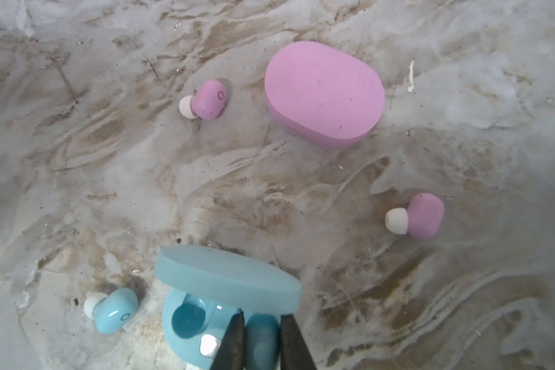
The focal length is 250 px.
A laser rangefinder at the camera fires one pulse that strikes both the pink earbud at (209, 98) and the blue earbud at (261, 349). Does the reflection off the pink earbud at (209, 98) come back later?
yes

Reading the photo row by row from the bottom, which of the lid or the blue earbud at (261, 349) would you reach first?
the blue earbud

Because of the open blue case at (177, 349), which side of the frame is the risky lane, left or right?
left

